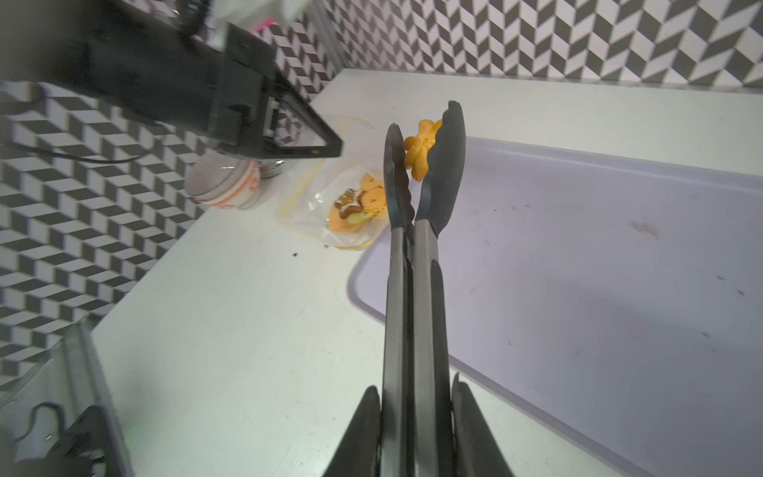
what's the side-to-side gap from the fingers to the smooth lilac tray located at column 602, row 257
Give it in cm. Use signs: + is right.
+19.9
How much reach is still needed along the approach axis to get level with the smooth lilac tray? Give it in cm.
16.4
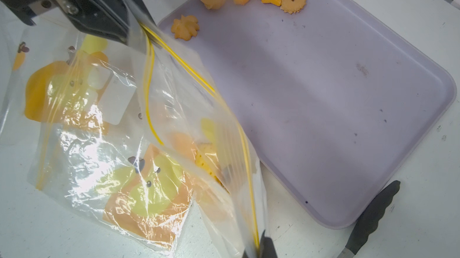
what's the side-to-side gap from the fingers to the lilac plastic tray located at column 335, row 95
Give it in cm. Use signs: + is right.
+13.5
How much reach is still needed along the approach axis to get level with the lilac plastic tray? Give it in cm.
22.1
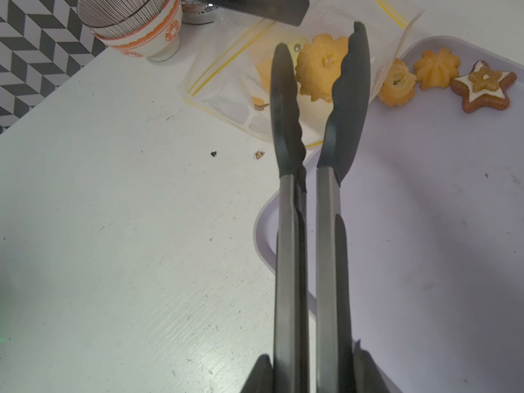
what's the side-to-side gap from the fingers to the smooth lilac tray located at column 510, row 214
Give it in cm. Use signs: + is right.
+17.2
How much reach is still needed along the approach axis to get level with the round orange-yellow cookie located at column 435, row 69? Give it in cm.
23.7
